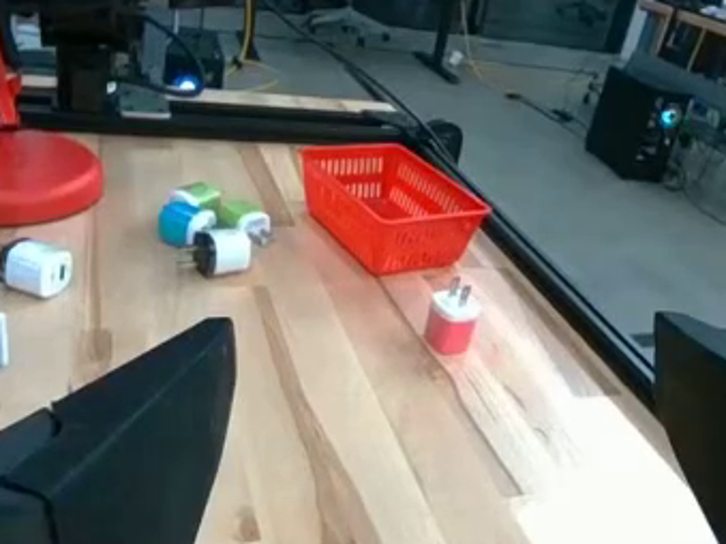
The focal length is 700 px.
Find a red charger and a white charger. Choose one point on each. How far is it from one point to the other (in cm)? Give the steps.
Red charger: pixel (452, 315), depth: about 47.5 cm
White charger: pixel (35, 262), depth: about 44.7 cm
Difference across the image: about 27.3 cm
Depth difference = 47.5 - 44.7 = 2.8 cm
Straight-line distance = sqrt(difference across the image^2 + depth difference^2) = sqrt(27.3^2 + 2.8^2) = 27.4 cm
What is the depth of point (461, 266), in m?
0.61
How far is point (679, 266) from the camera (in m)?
2.74
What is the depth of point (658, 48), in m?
3.61
